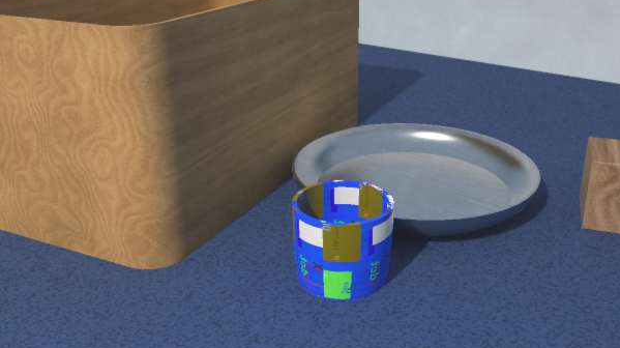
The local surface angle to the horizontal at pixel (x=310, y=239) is 89 deg.
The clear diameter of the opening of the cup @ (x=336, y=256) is 1.7 inches.
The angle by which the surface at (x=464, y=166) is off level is 1 deg.
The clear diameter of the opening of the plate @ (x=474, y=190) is 5.7 inches.
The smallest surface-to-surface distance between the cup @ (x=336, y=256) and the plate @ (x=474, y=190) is 0.2 inches.
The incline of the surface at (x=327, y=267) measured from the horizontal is 87 deg.
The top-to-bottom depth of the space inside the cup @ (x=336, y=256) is 1.4 inches.
